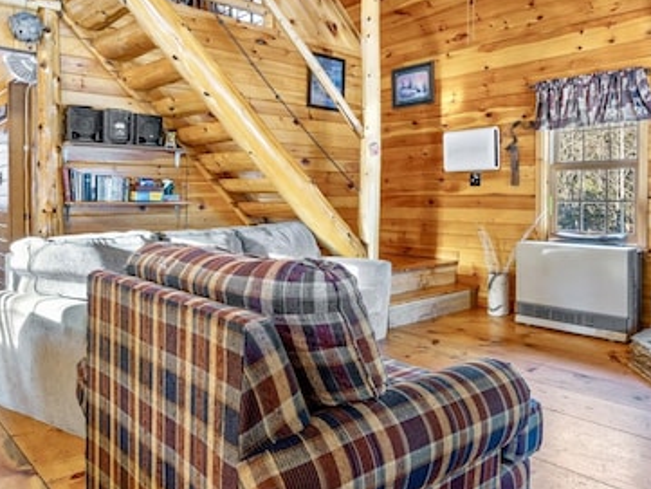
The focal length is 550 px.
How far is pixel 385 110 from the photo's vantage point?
18.9 ft

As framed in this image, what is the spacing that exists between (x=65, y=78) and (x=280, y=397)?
4254 millimetres

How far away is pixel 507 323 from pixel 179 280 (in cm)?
355

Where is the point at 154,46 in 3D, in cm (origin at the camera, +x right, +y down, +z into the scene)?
(-117, -140, 401)

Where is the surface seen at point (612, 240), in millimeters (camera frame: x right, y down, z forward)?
(2213, -21, 3952)

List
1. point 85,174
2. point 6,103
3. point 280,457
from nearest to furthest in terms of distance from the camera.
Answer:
point 280,457
point 85,174
point 6,103

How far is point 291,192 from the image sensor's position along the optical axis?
13.0 feet

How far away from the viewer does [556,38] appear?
13.6 ft

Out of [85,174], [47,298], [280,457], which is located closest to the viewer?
[280,457]

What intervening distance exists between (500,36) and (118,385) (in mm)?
4219

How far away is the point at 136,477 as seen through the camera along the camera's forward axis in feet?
4.89

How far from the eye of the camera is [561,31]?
13.4ft

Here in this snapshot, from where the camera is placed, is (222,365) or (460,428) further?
(460,428)

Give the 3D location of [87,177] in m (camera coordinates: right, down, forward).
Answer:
(-1.78, -0.53, 4.59)

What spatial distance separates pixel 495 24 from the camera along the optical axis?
14.8 feet

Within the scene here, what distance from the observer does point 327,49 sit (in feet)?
18.6

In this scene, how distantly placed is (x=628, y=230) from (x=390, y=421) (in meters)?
3.52

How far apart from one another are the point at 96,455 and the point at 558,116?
379 cm

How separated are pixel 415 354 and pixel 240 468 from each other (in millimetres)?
2782

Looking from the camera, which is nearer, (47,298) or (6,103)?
(47,298)

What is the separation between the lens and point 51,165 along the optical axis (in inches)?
177

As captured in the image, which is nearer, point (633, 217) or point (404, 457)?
point (404, 457)

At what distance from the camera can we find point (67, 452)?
2.66 m
